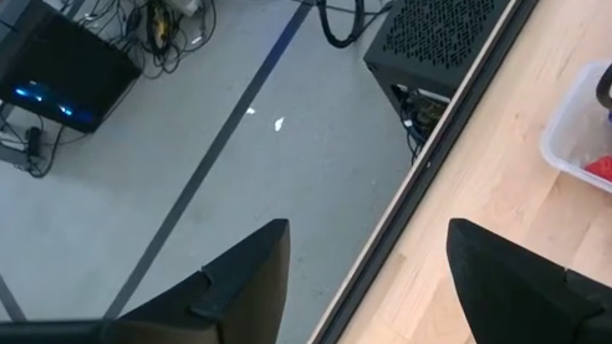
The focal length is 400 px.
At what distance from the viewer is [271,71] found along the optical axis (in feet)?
5.970

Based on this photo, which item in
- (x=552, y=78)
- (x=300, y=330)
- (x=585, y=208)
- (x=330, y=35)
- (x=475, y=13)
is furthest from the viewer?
(x=330, y=35)

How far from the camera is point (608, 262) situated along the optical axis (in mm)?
359

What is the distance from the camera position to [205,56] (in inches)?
81.04

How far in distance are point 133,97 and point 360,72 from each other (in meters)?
1.317

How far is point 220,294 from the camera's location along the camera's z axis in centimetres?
6.6

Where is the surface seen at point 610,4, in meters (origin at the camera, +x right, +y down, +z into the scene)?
(0.345, -0.191, 0.427)

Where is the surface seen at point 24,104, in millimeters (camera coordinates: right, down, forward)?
(-1362, -326, 2037)

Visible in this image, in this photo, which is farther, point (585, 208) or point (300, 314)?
point (300, 314)

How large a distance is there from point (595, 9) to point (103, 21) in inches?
96.86

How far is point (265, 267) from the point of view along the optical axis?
8.0cm

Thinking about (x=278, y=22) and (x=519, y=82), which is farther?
(x=278, y=22)

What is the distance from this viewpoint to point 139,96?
7.285 feet

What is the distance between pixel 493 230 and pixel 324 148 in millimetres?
1158

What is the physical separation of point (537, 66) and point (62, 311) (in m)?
2.239

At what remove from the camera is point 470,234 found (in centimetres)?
9.1

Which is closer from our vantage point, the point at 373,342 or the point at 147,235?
the point at 373,342

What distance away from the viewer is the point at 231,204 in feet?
5.546

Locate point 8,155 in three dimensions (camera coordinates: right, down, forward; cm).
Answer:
(-166.2, -9.1, 235.9)

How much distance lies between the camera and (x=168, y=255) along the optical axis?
5.815 feet

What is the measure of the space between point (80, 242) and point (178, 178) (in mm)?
661

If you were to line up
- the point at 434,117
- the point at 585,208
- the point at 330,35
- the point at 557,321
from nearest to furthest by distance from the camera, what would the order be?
the point at 557,321 → the point at 585,208 → the point at 434,117 → the point at 330,35

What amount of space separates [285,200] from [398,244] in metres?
1.125
